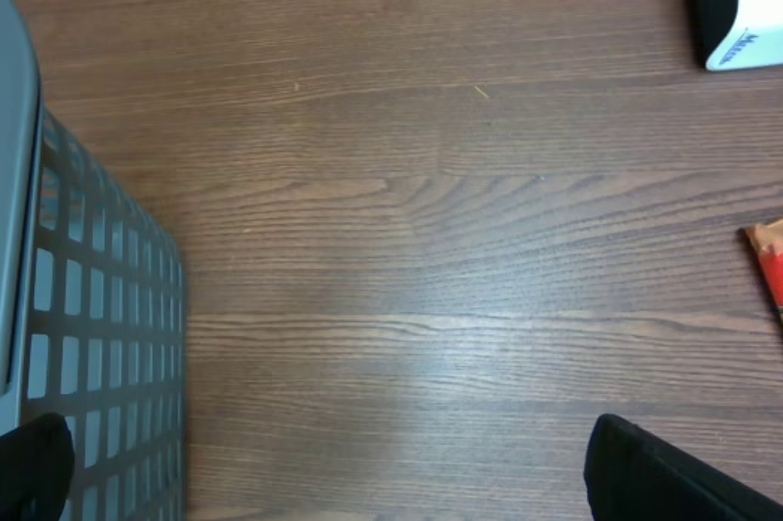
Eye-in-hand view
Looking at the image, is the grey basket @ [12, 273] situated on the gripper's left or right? left
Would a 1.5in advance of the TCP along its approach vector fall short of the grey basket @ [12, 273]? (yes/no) yes
